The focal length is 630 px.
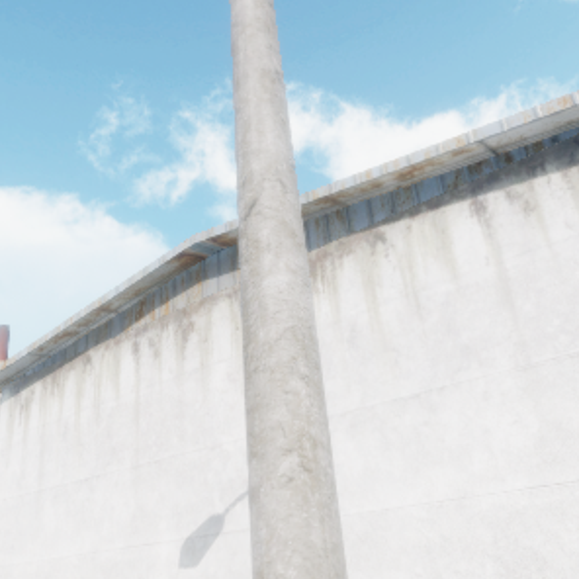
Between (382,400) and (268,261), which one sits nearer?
(268,261)

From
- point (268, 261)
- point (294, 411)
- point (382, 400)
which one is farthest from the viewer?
point (382, 400)

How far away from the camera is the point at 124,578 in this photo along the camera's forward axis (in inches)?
489

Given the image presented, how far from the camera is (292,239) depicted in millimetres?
3320

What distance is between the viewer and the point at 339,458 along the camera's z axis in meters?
9.60

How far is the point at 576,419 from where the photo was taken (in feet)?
24.1

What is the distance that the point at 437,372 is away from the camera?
342 inches

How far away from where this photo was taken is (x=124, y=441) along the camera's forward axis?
522 inches

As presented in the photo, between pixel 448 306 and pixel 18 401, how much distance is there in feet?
39.3

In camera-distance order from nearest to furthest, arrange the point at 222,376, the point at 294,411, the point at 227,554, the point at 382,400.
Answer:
the point at 294,411, the point at 382,400, the point at 227,554, the point at 222,376

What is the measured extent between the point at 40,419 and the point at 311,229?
871 centimetres

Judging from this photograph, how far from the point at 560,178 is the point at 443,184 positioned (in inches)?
70.0

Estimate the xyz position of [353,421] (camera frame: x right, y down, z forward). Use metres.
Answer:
(0.97, 1.87, 9.53)

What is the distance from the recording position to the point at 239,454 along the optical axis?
36.1ft

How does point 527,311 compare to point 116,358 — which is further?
point 116,358

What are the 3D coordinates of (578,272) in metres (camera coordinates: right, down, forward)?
(3.59, -0.22, 7.55)

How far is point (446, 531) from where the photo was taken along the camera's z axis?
827 cm

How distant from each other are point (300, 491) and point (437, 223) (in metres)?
6.81

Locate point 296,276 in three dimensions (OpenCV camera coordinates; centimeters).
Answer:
(4, -8, 325)

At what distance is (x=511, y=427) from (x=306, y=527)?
18.9 feet

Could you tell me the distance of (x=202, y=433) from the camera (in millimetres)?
11728

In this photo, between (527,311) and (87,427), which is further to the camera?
(87,427)

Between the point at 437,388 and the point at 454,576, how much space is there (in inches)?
86.8
